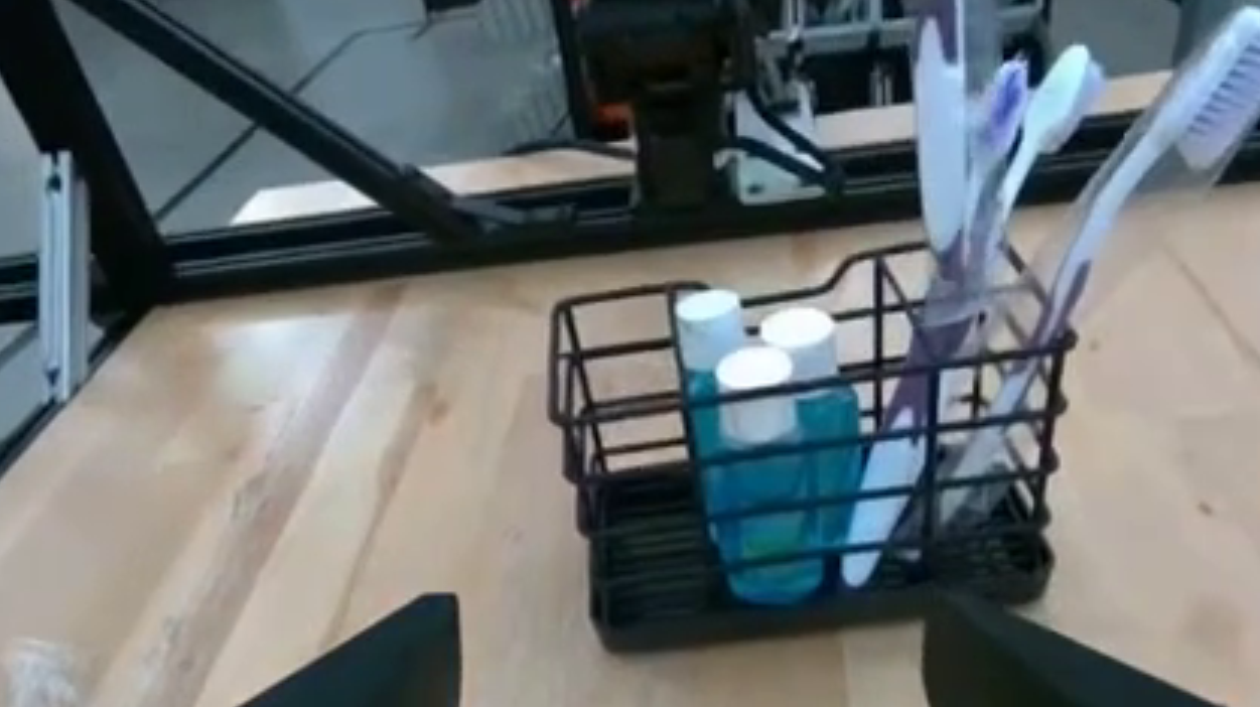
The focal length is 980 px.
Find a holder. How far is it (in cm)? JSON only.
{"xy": [669, 605], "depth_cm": 33.8}
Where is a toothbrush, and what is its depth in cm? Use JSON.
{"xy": [1201, 122], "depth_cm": 21.5}
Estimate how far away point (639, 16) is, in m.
0.508
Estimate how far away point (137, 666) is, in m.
0.378
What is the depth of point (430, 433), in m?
0.472
